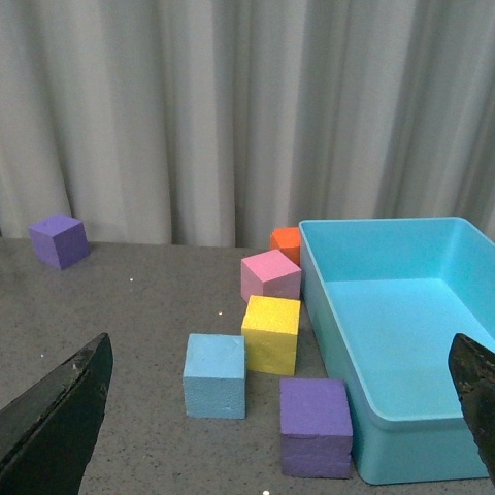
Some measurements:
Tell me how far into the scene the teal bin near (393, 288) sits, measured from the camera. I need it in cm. The depth is 60.4cm.
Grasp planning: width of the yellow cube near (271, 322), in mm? Probably around 58mm.
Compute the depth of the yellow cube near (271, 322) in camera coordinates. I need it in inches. 17.6in, roughly.
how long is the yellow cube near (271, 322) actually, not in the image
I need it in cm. 8.4cm, roughly.
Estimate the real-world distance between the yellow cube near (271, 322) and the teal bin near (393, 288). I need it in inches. About 9.8in apart.
